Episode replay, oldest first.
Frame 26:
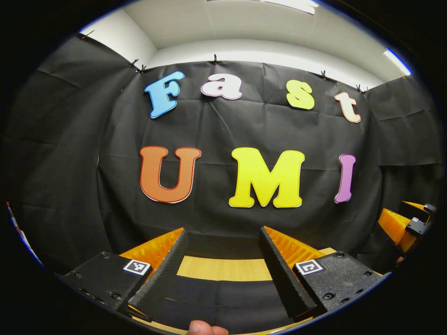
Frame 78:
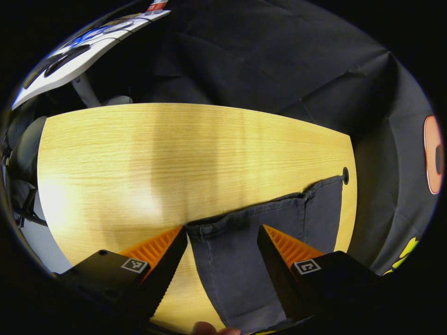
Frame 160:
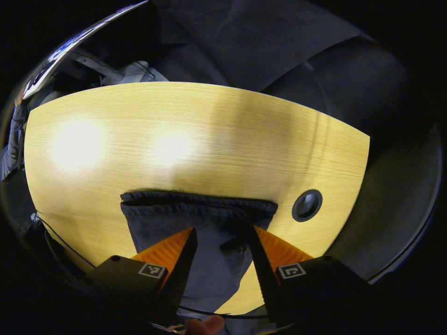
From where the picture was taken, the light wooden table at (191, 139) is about 15.2 cm away.
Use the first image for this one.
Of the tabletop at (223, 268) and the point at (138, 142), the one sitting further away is the point at (138, 142).
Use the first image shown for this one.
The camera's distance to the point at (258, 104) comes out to 60.5 cm.
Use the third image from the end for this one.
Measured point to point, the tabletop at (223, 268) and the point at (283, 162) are 58.4 cm apart.
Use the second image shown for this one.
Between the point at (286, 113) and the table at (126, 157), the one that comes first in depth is the table at (126, 157).
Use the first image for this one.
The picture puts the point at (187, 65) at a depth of 64.8 cm.
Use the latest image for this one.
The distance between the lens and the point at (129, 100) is 13.3 cm.
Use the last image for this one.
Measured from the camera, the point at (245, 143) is 15.5 cm away.
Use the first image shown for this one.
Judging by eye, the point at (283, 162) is 58.0 cm from the camera.
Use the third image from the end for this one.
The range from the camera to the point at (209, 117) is 60.7 cm.
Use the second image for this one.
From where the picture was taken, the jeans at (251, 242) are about 16.8 cm away.
